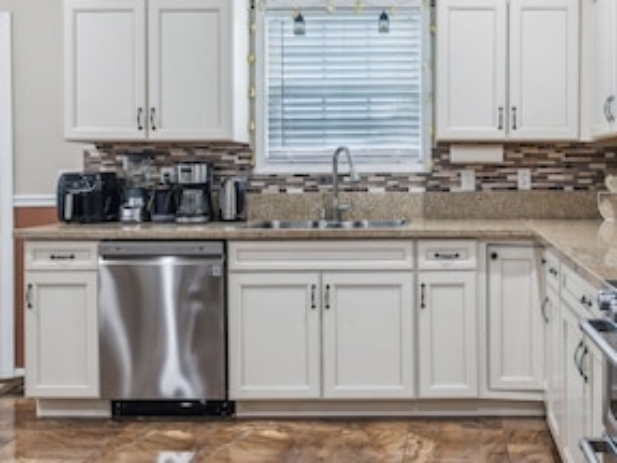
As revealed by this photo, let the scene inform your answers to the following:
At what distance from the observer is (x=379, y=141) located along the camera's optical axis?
4.07m

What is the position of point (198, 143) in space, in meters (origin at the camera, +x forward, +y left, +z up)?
(4.13, 0.56, 0.47)

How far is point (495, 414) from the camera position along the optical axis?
11.6 ft

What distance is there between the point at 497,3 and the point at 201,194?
181cm

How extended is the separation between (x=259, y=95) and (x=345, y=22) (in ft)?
2.01

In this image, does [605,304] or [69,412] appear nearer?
[605,304]

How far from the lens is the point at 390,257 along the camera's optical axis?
137 inches

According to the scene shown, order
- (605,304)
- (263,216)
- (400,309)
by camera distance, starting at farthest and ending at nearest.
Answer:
1. (263,216)
2. (400,309)
3. (605,304)

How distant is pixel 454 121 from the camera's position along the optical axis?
3684 millimetres

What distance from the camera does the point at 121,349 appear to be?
147 inches

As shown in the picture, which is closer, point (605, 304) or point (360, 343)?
point (605, 304)

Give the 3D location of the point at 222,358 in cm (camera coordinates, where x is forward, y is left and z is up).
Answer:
(364, 38, -58)

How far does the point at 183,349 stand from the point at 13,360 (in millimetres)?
1352

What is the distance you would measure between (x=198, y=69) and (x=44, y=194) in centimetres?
122

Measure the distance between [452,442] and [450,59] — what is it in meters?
1.81

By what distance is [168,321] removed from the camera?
12.0 feet

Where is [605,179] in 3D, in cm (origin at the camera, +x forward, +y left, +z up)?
(366, -152, 26)

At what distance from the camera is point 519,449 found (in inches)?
122

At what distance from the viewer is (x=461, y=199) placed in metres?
3.94

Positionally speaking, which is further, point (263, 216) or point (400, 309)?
point (263, 216)

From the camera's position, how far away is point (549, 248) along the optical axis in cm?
293

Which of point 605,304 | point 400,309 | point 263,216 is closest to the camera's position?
point 605,304

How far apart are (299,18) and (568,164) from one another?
1.65 meters
